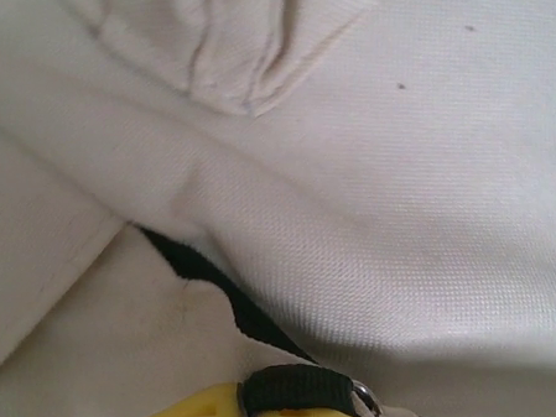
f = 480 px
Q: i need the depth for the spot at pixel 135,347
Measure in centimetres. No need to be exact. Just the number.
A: 10
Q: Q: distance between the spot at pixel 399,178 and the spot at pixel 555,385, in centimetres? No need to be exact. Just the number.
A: 6
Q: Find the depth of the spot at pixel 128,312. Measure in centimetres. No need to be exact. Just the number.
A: 10
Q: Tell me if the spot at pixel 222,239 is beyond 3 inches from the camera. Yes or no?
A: yes
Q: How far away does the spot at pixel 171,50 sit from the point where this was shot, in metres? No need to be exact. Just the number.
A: 0.10
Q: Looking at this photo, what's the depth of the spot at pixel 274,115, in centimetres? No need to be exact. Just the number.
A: 10
